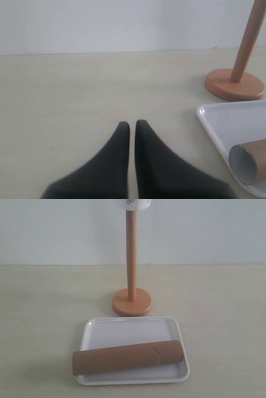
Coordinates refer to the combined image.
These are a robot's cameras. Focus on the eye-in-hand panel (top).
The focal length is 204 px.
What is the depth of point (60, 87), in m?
0.50
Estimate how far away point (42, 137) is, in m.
0.36
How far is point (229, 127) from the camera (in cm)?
37.9
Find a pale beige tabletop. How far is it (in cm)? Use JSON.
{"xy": [83, 92], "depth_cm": 48.6}
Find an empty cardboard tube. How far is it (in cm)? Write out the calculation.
Pixel: (249, 160)
Edge pixels: (247, 142), (247, 184)
Apparent size = 184 - 142 = 42 px
Real size ~ 5.5 cm
Depth = focal length * real size / apparent size = 204 * 5.5 / 42 = 26.7 cm
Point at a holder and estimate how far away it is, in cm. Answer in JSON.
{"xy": [234, 83], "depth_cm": 48.5}
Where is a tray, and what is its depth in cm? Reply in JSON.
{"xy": [216, 120], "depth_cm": 39.5}
